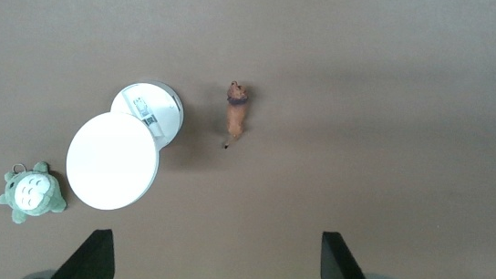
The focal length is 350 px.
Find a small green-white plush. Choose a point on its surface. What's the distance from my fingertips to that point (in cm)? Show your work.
Where the fingertips would meet: at (218, 252), depth ≈ 16.4 cm
Small green-white plush: at (32, 194), depth ≈ 60.4 cm
Forward = object depth − fingertip depth = 60.4 − 16.4 = 44.0 cm
Right of the fingertips ≈ -34.9 cm
Down from the fingertips ≈ 6.9 cm
Distance = √(forward² + right² + down²) = √(44.0² + (-34.9)² + 6.9²) = 56.6 cm
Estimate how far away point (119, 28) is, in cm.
59.3
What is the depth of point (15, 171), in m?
0.659
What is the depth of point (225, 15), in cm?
58.5
